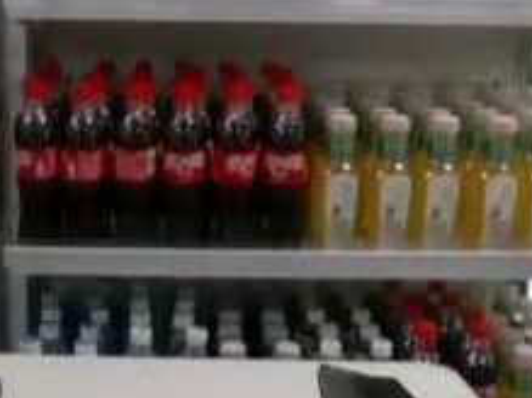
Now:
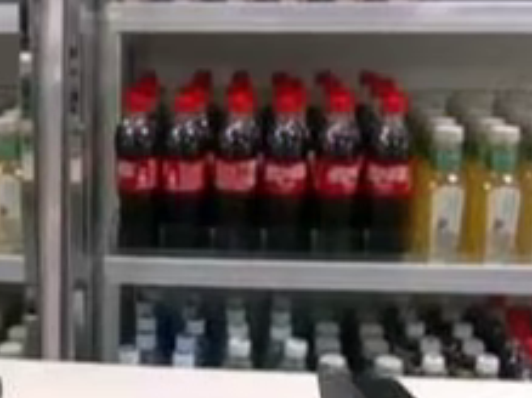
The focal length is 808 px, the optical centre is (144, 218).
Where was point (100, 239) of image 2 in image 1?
[3, 229]
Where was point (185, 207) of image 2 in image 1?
[85, 196]
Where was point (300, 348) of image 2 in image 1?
[201, 336]
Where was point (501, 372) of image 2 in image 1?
[395, 355]
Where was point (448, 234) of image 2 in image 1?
[342, 221]
